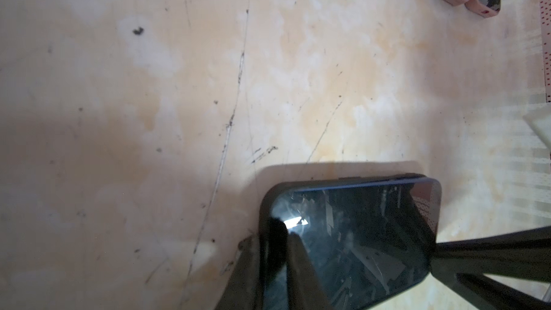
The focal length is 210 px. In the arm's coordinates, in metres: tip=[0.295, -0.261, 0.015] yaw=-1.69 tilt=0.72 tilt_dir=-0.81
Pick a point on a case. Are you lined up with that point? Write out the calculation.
Case: pixel (264, 209)
Going straight down, the gripper lands at: (271, 249)
Gap right in the image: about -0.002 m
Gap up in the image: about 0.017 m
Image right, in the arm's axes = (cos(yaw), sin(yaw)) = (cos(-1.69), sin(-1.69)) = (-0.119, -0.993)
Image up, in the arm's axes = (-sin(yaw), cos(yaw)) = (0.993, -0.119)
Move = gap right * image right + gap up * image up = -0.002 * (-0.119, -0.993) + 0.017 * (0.993, -0.119) = (0.017, 0.000) m
Goal = tip + move = (0.295, -0.261) + (0.017, 0.000) = (0.312, -0.261) m
Length of the move = sqrt(0.017^2 + 0.000^2) = 0.017 m
Lined up (within 0.02 m)? 0.017 < 0.02, so yes
